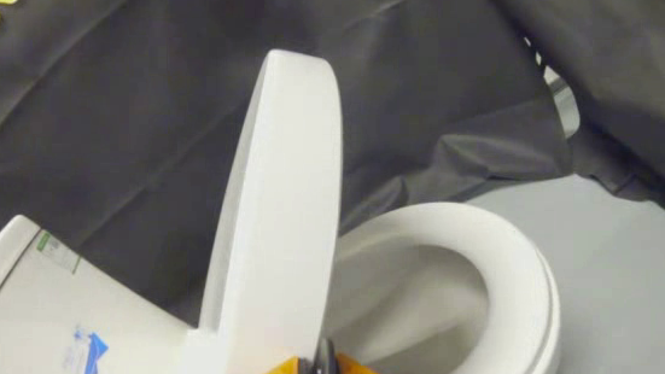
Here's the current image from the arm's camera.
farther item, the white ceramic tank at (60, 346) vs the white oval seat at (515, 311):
The white ceramic tank
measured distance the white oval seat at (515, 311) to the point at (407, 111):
813 mm
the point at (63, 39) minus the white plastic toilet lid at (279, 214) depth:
549 mm
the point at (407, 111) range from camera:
1014 mm
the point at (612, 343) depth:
446 mm
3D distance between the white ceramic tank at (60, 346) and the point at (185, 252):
764 mm
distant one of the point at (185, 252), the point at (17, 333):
The point at (185, 252)
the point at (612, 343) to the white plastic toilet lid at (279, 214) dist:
623 mm
